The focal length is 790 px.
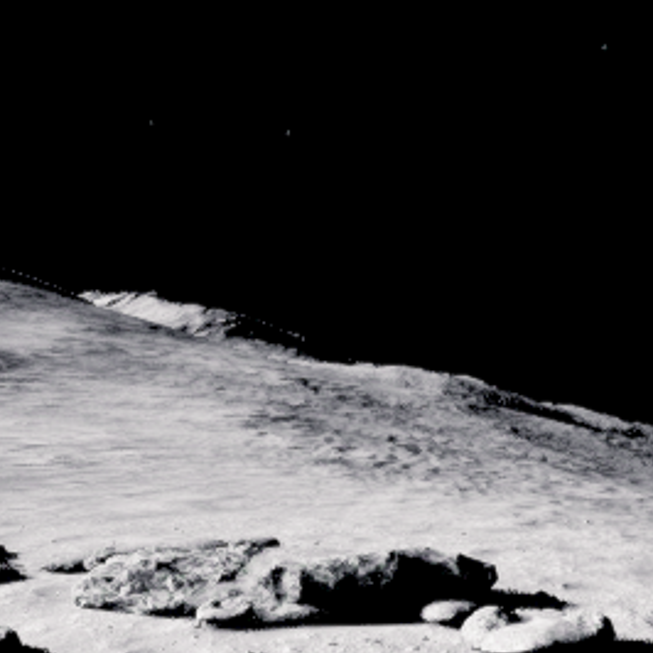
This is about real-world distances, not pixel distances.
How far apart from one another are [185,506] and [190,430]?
2076 centimetres

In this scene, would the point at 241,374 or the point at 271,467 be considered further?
the point at 241,374

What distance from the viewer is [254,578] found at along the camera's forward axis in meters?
6.78

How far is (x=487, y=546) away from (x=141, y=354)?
69305 millimetres

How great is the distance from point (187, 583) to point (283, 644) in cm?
157

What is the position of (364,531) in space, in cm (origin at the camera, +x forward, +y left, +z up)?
(1165, -59, -321)

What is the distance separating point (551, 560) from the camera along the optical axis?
8.69 meters

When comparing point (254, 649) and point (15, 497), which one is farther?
point (15, 497)

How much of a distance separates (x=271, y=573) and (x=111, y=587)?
5.28 ft

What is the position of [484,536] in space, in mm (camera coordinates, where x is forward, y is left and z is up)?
(11214, -2365, -3185)

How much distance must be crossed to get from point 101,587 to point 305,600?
2034mm

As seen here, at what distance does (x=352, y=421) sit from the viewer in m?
54.5

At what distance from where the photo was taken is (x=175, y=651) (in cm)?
544

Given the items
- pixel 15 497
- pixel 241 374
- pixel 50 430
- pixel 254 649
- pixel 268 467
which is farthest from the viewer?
pixel 241 374

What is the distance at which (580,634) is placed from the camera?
4.74 meters

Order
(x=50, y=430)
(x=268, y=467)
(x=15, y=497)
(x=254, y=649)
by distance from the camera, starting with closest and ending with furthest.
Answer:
(x=254, y=649)
(x=15, y=497)
(x=268, y=467)
(x=50, y=430)

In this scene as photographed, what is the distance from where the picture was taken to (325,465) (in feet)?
89.3

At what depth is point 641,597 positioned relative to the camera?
661cm

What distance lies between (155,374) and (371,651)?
57848 millimetres

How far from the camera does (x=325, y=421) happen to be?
51253 millimetres

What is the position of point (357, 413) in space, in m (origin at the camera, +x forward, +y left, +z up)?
(60.71, -2.45, -7.28)

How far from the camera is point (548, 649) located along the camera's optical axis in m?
4.60

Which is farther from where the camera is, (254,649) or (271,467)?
(271,467)
